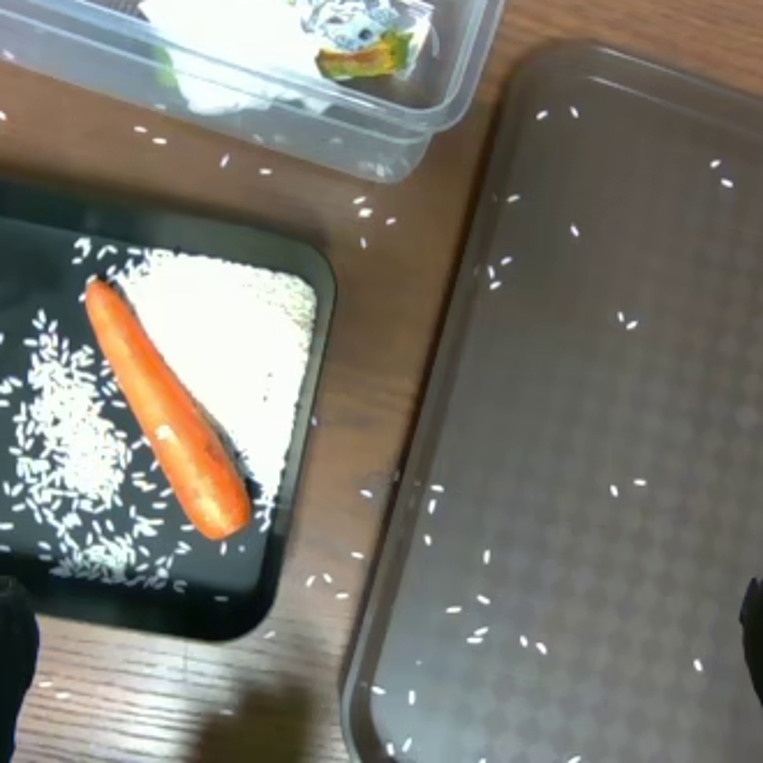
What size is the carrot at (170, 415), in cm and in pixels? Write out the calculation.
True size ≈ 13.7 cm
Endpoints: (103, 283), (231, 532)
Size in the image = √((231 - 103)² + (532 - 283)²) = 280 px
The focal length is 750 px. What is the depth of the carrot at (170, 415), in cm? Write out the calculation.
Depth = focal length · true size / size in the image = 750 · 13.7 / 280 = 36.7 cm
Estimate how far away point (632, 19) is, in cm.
44.3
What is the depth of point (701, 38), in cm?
44.7
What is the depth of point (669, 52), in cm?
44.3
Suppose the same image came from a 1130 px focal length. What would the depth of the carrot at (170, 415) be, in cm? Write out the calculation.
Depth = focal length · true size / size in the image = 1130 · 13.7 / 280 = 55.3 cm
